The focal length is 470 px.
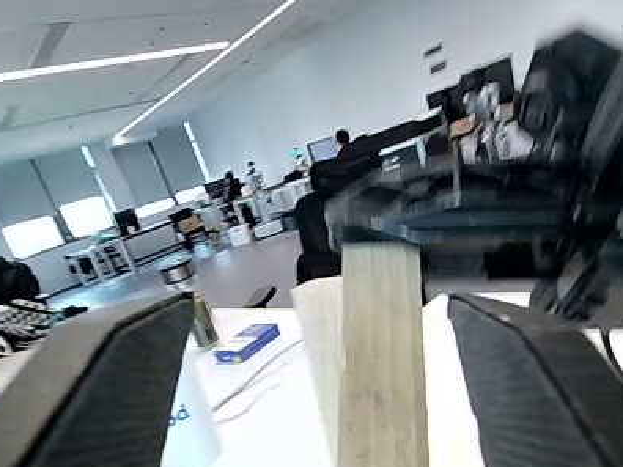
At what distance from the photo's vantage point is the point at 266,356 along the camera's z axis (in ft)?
2.58

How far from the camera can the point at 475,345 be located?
0.288 ft

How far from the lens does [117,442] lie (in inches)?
2.73

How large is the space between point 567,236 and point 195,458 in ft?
1.68

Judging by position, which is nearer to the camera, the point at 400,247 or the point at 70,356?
the point at 70,356

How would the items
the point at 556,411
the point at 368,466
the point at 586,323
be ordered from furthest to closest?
1. the point at 586,323
2. the point at 368,466
3. the point at 556,411

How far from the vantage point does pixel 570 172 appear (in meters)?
0.14

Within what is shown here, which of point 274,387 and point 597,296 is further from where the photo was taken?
point 274,387

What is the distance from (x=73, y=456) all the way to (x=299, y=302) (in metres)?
0.18

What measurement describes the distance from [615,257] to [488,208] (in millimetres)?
35

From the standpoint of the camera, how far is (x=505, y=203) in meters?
0.14

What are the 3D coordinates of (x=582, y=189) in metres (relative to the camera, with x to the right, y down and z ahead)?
(0.076, -0.012, 0.134)

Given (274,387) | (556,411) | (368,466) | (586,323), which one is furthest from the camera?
(274,387)

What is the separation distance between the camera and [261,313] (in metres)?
1.03

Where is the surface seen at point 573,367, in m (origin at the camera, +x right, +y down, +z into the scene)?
(0.036, 0.018, 0.063)

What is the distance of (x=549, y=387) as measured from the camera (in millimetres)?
62

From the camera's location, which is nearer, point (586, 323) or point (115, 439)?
point (115, 439)

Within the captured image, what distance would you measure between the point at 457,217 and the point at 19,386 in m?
0.11

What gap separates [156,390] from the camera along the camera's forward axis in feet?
0.27

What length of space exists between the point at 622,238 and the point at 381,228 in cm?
6.3

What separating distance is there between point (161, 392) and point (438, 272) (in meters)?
0.09

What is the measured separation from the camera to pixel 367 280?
13.5cm

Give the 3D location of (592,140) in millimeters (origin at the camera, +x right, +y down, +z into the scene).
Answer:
(82, -27, 142)
